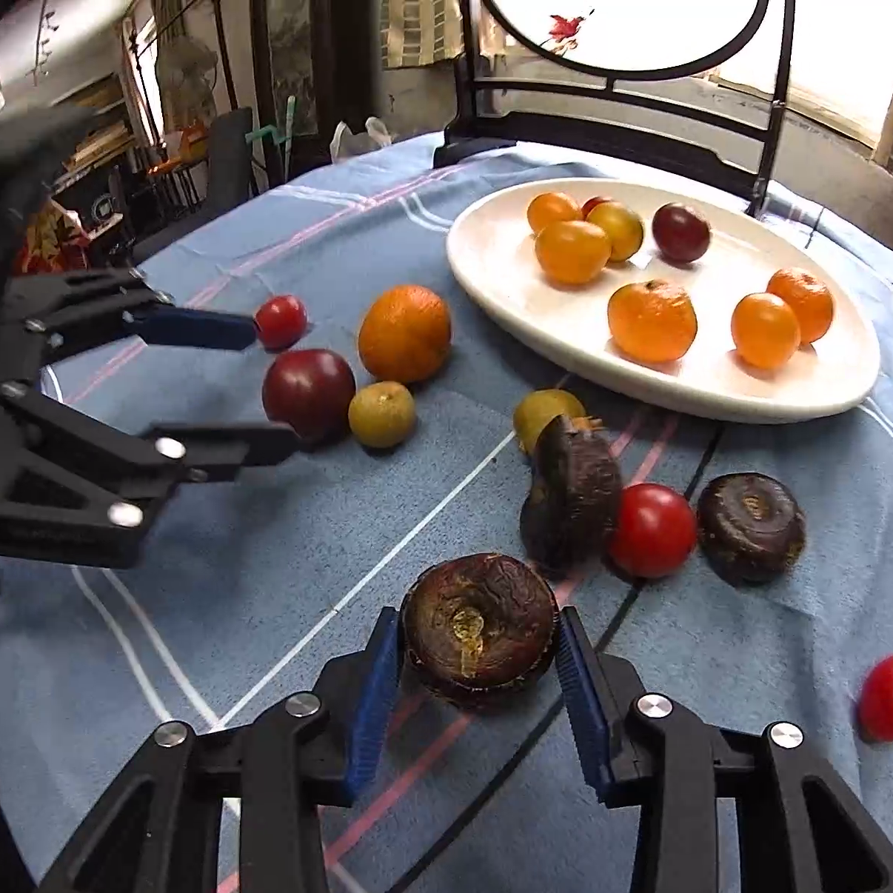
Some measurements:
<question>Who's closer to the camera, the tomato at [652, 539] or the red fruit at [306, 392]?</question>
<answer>The tomato.</answer>
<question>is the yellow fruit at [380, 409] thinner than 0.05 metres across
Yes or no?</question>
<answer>Yes.</answer>
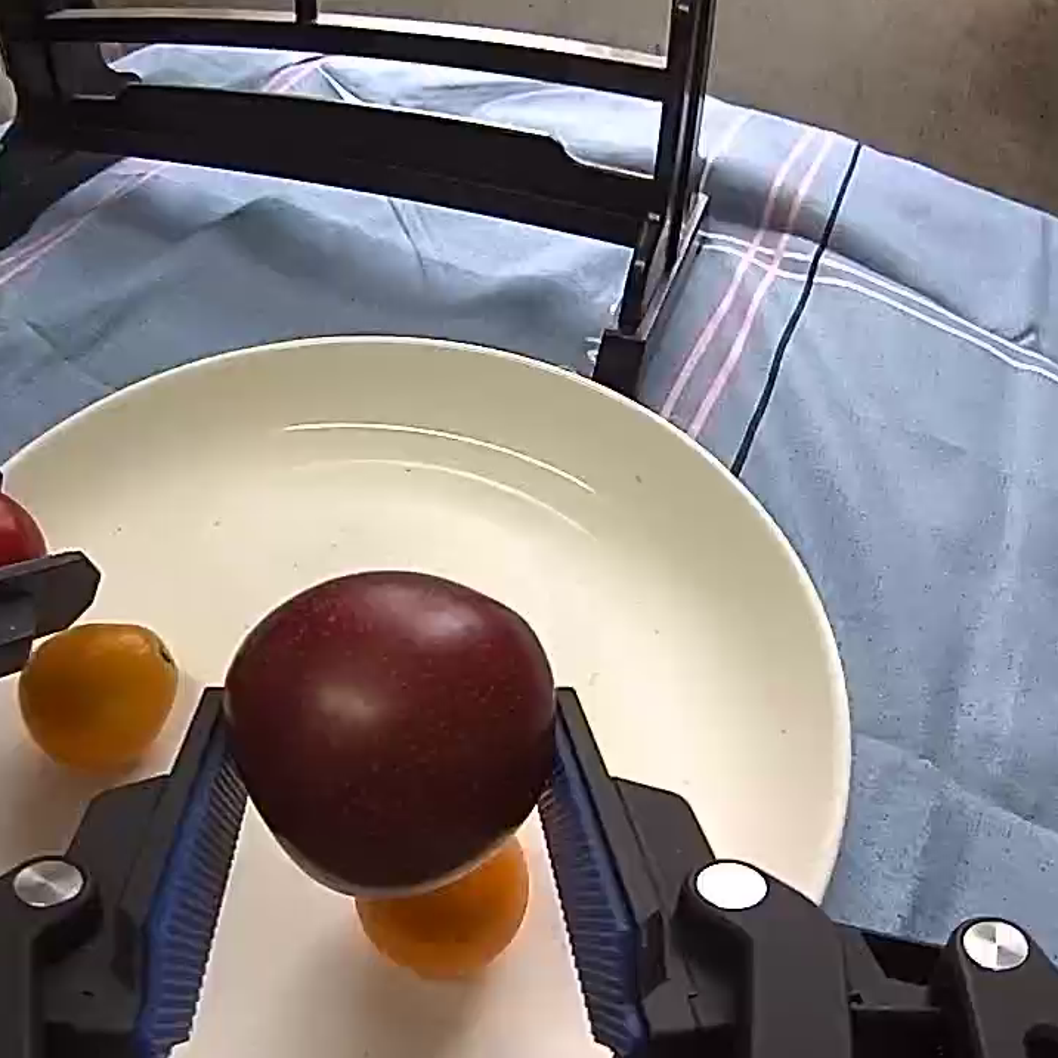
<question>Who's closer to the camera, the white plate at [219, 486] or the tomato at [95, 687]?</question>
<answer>The tomato.</answer>
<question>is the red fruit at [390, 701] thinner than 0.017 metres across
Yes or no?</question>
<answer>No.</answer>
